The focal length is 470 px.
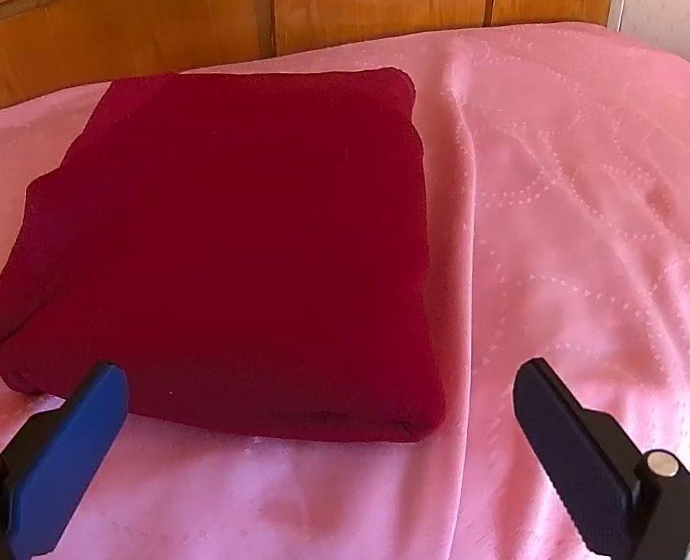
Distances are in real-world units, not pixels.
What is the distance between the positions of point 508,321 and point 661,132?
352 mm

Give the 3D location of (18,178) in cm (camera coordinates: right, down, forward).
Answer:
(-29.0, -8.4, 33.7)

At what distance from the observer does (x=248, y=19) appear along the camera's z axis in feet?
1.776

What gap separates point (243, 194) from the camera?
0.716 feet

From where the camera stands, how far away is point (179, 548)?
0.154 metres

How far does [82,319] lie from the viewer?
170 millimetres

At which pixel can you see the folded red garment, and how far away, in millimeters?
(236,248), 197 millimeters

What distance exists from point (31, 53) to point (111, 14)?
0.116 metres

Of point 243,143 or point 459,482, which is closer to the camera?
point 459,482

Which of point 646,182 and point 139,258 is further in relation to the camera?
point 646,182

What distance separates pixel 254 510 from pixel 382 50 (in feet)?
1.744

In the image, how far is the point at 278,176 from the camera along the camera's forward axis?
0.227 m

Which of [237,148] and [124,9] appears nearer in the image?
[237,148]

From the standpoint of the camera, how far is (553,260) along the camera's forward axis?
0.271 m

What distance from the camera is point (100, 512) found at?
0.518 feet

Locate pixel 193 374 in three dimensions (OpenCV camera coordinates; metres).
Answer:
(-0.057, 0.037, 0.170)

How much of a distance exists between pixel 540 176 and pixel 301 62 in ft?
1.041

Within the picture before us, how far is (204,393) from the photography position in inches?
6.79
